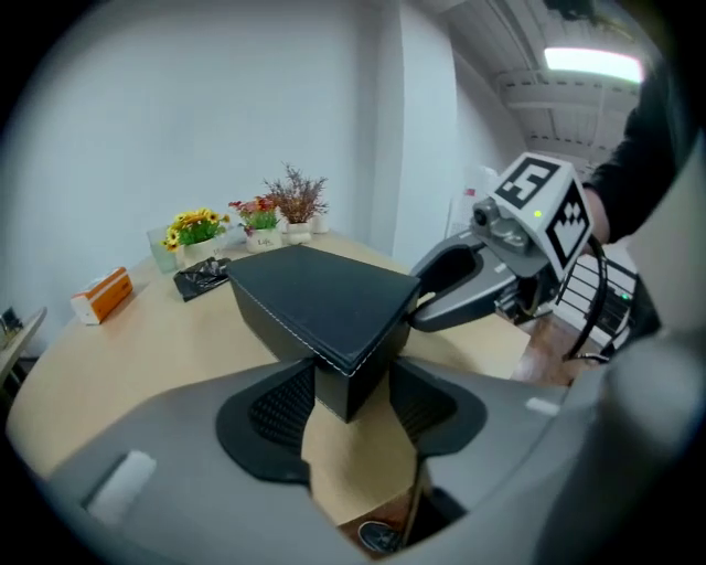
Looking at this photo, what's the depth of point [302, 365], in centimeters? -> I'd estimate 7.8 centimeters.
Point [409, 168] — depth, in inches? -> It's roughly 31.5 inches from the lens.
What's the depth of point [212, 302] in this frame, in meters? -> 0.262 meters.
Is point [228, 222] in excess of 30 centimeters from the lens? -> Yes
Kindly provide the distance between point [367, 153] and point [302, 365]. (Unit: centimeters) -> Around 118.4 centimeters, point to point.
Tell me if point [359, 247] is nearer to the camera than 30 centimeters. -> No
